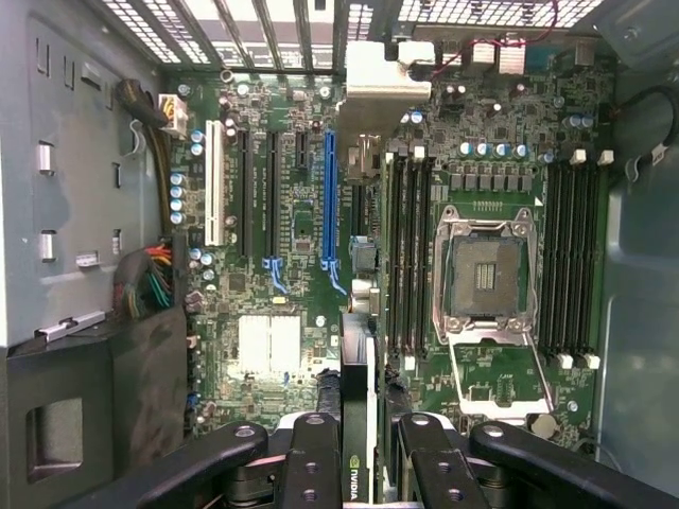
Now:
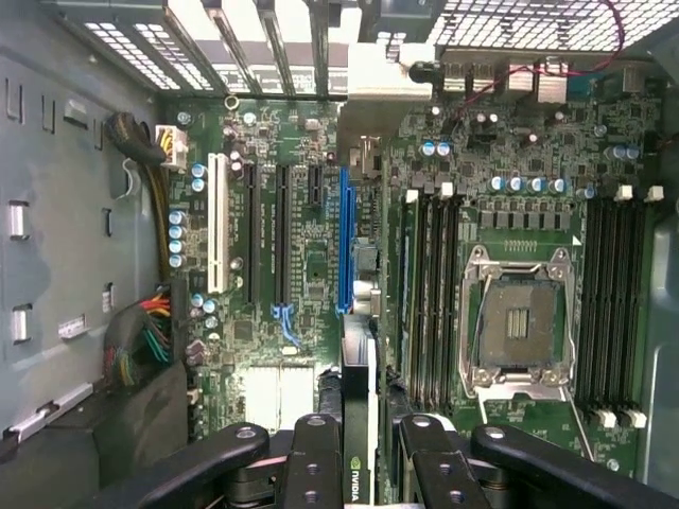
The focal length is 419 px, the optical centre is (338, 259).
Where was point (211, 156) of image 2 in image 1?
[209, 123]
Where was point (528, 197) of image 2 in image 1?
[494, 162]
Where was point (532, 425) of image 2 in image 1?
[499, 370]
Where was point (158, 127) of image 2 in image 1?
[161, 96]
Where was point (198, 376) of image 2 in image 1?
[197, 324]
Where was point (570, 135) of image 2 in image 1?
[532, 106]
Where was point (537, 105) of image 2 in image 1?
[500, 77]
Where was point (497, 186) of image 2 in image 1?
[465, 150]
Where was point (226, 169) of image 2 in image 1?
[222, 135]
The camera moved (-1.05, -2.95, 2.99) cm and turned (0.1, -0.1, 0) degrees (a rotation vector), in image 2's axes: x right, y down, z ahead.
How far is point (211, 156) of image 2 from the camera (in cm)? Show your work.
Same point in image 1: (209, 123)
Lens distortion: small
With the camera's turn undone = (209, 123) rotated by (-0.1, 0.1, 0) degrees = (210, 124)
Parallax in y = 124 − 156 = -32 px
Pixels from centre = 124 − 259 = -135 px
Depth = (focal length × move down − pixels from centre × move ahead) / parallax = (419 × (-2.95) − (-135) × 2.99) / (-32) = (-1236.05 − (-403.65)) / (-32) = -832.4 / (-32) = 26.0 cm
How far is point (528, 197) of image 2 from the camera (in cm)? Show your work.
Same point in image 1: (494, 162)
Lens distortion: small
With the camera's turn undone = (494, 162) rotated by (-0.1, 0.1, 0) degrees = (495, 163)
Parallax in y = 163 − 197 = -34 px
Pixels from centre = 163 − 259 = -96 px
Depth = (focal length × move down − pixels from centre × move ahead) / parallax = (419 × (-2.95) − (-96) × 2.99) / (-34) = (-1236.05 − (-287.04)) / (-34) = -949.01 / (-34) = 27.9 cm
